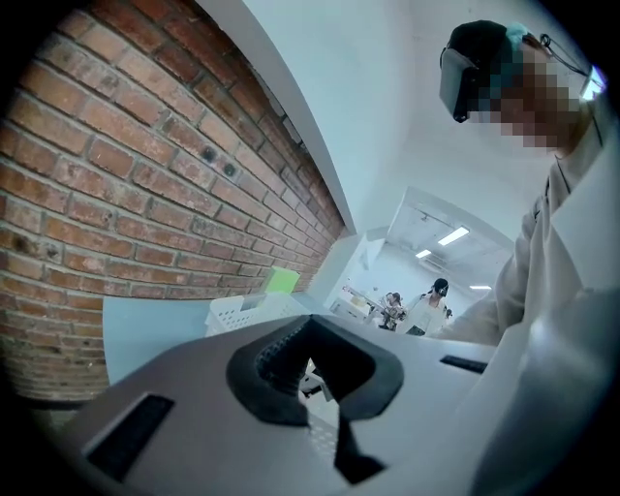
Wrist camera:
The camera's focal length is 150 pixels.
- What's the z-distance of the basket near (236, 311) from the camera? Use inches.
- Somewhere near 10.7 in.
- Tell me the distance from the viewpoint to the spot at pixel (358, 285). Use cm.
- 547.0 cm or so.
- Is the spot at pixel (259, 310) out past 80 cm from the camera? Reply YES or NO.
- NO
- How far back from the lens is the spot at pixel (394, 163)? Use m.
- Depth: 1.293 m.
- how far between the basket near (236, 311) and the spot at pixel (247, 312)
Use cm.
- I'd say 4.0 cm.
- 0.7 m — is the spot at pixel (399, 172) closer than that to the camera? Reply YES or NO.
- NO
